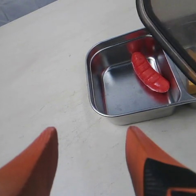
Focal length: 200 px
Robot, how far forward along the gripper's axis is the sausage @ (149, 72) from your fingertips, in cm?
22 centimetres

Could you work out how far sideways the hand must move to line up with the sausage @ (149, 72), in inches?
right 4 inches

